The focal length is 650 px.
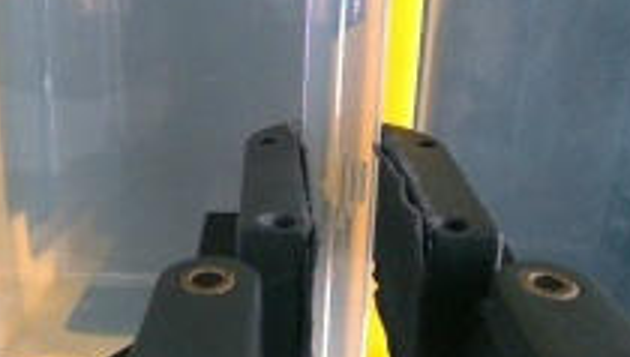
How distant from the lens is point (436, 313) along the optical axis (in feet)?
0.25

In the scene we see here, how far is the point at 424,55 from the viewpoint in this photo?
0.14m

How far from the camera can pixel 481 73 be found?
0.14 meters

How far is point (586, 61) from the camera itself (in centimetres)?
14.1

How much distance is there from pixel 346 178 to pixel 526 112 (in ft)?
0.24

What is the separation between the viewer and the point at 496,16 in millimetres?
137

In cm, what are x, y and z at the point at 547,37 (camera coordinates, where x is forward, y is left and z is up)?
(13.9, -4.9, 3.0)

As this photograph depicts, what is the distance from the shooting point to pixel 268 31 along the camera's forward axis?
0.386 feet

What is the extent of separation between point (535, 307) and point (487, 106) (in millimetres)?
84

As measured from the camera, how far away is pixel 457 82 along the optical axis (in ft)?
0.47

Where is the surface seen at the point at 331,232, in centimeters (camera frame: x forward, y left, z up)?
(9.0, -0.2, -0.7)

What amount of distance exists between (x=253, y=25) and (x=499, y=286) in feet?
0.22

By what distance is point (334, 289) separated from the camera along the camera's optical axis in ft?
0.30

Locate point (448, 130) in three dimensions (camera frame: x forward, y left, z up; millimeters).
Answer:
(146, -29, 11)

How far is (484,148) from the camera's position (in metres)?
0.15
